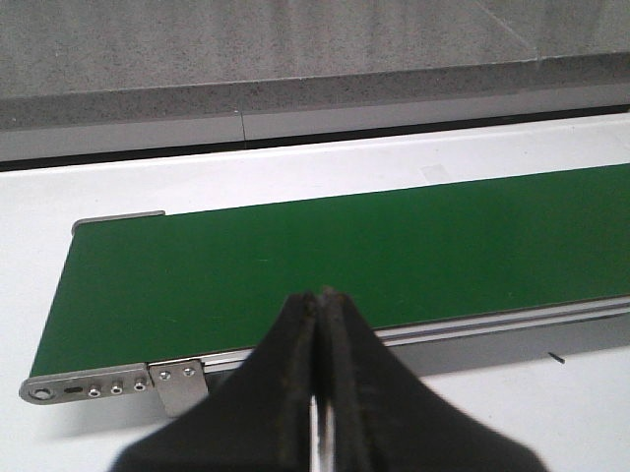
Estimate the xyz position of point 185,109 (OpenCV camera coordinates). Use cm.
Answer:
(-15.7, -12.6, 58.4)

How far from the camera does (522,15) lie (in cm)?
72.5

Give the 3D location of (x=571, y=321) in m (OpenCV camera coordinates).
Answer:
(0.196, 0.082, 0.373)

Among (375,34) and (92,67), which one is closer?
(92,67)

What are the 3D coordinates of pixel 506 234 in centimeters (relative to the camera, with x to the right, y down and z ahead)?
(16.1, 1.7, 40.9)

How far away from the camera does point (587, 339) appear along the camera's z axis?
410mm

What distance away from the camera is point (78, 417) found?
366 mm

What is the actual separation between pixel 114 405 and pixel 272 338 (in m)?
0.339

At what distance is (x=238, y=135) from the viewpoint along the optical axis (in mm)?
625

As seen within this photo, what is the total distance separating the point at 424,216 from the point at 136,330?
9.96 inches

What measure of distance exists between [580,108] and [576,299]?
419mm

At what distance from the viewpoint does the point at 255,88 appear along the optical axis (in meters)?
0.577

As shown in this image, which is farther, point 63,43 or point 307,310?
point 63,43

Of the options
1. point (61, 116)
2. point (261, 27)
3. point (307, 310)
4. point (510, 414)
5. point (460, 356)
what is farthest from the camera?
point (261, 27)

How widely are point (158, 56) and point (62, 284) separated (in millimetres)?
350

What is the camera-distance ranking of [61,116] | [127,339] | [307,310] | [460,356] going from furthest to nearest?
[61,116] → [460,356] → [127,339] → [307,310]

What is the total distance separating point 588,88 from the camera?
64.8 centimetres

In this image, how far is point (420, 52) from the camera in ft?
2.048

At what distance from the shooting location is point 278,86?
1.898 feet

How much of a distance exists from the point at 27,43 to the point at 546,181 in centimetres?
66.1

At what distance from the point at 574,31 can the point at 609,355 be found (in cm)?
47.4

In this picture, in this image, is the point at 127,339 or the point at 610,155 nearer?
the point at 127,339

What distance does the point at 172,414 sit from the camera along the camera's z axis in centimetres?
36.0
